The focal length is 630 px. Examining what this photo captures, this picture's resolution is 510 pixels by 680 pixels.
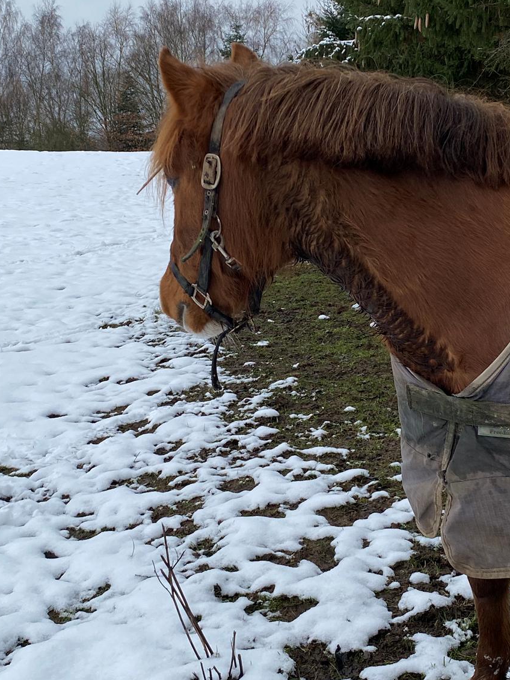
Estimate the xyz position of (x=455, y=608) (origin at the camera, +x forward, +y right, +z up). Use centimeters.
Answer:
(248, 79, -106)

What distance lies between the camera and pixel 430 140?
1.46 m

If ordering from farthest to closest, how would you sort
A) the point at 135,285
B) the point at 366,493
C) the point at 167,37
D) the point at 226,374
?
the point at 167,37
the point at 135,285
the point at 226,374
the point at 366,493

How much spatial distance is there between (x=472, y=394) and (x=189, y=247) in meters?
0.88

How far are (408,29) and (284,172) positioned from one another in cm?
673

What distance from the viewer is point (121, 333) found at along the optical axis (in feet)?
21.9

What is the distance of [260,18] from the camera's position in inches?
807

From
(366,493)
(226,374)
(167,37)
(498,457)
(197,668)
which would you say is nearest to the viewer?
(498,457)

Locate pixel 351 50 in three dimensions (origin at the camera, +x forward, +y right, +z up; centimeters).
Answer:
(1028, 161, 484)

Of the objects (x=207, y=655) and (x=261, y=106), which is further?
(x=207, y=655)

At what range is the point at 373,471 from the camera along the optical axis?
11.8 ft

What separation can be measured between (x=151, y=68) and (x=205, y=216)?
23.2 metres

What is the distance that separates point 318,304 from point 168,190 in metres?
5.22

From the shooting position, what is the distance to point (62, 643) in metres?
2.45

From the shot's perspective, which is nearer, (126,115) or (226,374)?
(226,374)

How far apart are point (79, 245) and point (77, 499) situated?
25.1 ft

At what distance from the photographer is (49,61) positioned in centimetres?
3131

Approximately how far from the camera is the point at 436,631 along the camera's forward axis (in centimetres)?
238

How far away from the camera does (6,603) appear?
2707mm

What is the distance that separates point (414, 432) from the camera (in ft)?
5.57

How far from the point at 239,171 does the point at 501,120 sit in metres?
0.67

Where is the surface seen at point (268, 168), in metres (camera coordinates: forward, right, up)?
(1.61, 0.04, 0.44)
